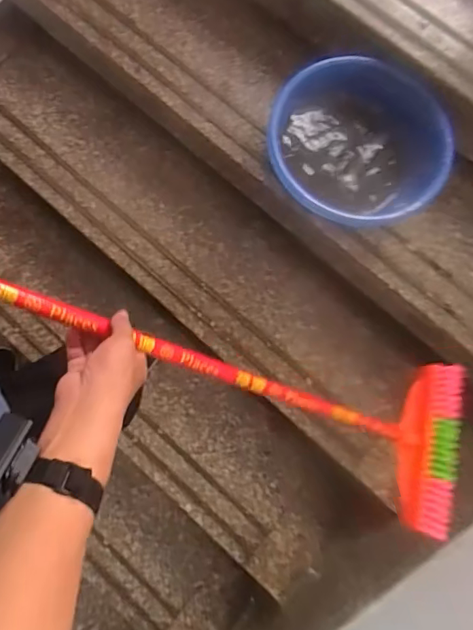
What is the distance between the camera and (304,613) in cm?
112.4

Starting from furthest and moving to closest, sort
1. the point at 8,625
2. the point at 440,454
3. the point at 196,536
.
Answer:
the point at 196,536 > the point at 440,454 > the point at 8,625

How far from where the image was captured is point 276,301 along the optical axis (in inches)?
42.74

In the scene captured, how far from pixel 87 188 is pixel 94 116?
0.17m

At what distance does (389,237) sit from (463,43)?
356 millimetres

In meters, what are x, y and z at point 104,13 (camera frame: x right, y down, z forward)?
(-0.270, -0.626, 0.892)

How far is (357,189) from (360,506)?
668 millimetres

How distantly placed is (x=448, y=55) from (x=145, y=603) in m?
1.33

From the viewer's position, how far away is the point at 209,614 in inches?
49.88

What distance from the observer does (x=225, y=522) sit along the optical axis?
1161mm

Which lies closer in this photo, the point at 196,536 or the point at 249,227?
the point at 249,227

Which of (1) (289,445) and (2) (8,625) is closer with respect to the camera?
(2) (8,625)

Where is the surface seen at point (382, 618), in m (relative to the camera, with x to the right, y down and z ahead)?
(0.250, 0.546, 1.083)

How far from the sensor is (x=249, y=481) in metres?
1.18

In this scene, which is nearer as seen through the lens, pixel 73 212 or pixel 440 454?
pixel 440 454

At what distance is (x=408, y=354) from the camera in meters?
1.16

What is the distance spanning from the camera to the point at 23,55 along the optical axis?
988 millimetres

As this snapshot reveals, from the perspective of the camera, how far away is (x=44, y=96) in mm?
1005

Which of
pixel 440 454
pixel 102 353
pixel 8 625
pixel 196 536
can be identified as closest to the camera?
pixel 8 625

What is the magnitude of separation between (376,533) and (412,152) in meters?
0.77

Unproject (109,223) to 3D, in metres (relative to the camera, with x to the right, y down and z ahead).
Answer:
(-0.284, -0.209, 1.027)

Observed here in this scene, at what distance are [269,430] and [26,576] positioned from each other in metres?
0.87

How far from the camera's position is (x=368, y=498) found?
1.16 metres
